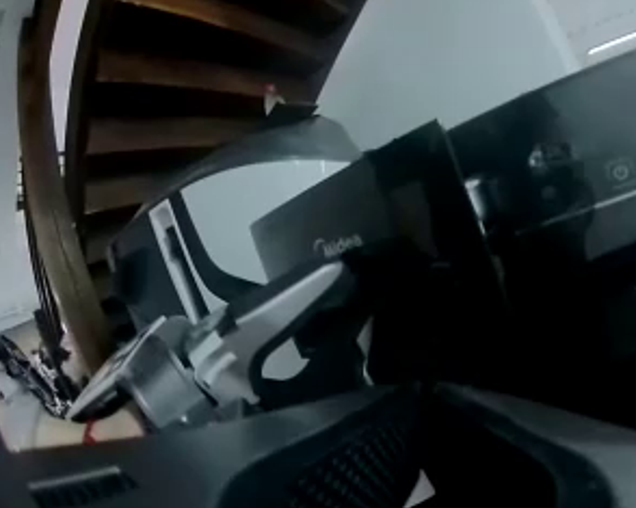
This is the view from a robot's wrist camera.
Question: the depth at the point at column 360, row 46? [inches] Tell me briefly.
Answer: Its depth is about 64 inches.

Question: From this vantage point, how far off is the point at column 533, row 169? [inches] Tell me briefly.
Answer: That's 7 inches.

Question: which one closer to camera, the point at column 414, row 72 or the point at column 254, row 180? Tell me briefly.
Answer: The point at column 254, row 180, it seems.

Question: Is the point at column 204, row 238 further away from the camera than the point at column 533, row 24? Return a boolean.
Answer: False

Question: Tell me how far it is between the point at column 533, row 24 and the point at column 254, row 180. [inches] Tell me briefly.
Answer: Close to 62 inches.

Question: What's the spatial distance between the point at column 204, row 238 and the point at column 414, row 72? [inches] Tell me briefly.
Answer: approx 57 inches

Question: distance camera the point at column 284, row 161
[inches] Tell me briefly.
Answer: Estimated at 24 inches.

